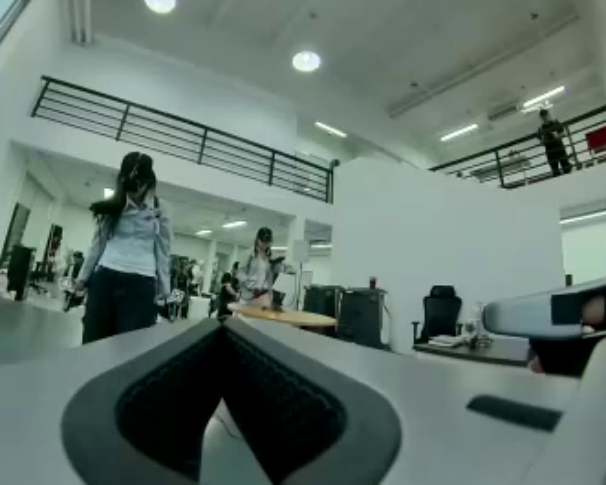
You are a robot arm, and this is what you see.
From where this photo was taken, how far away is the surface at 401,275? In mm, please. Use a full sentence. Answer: Looking through the camera, the surface at 401,275 is about 4873 millimetres away.
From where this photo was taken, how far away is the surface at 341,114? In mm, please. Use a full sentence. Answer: Looking through the camera, the surface at 341,114 is about 6617 millimetres away.
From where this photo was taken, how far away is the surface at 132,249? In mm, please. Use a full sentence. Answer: Looking through the camera, the surface at 132,249 is about 1353 millimetres away.
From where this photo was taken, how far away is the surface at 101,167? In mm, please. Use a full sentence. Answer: Looking through the camera, the surface at 101,167 is about 3625 millimetres away.
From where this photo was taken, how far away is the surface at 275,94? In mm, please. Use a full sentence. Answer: Looking through the camera, the surface at 275,94 is about 5517 millimetres away.
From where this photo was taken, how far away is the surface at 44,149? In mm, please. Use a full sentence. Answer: Looking through the camera, the surface at 44,149 is about 2943 millimetres away.
